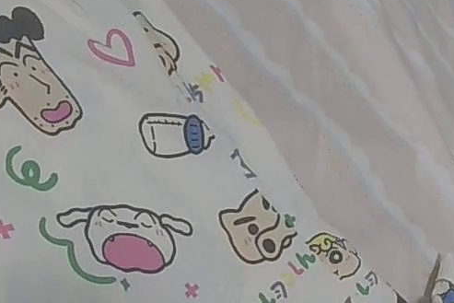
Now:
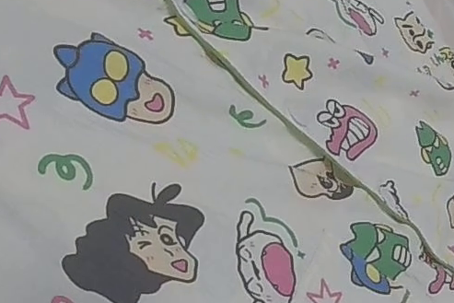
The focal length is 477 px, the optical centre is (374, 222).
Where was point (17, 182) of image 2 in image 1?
out of view
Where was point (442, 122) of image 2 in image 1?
out of view
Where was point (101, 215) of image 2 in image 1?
out of view
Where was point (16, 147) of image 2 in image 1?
out of view
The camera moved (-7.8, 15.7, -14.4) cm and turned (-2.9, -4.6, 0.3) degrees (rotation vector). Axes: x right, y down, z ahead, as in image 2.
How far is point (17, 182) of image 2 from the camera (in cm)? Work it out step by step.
Match in image 1: out of view, so can't triangulate
Depth ~ 15.6 cm
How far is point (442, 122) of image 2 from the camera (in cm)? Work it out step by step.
Match in image 1: out of view, so can't triangulate
Depth ~ 39.9 cm
